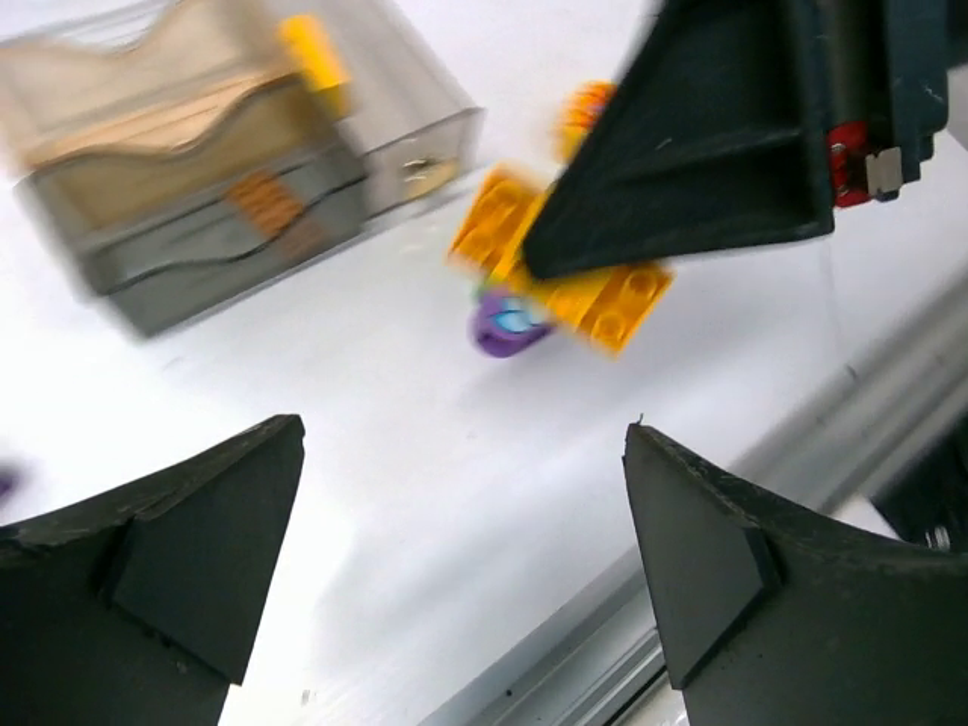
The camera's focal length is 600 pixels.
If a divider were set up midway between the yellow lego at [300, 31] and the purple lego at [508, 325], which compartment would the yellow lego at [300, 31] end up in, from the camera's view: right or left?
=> left
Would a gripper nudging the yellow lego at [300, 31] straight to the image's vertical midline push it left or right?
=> right
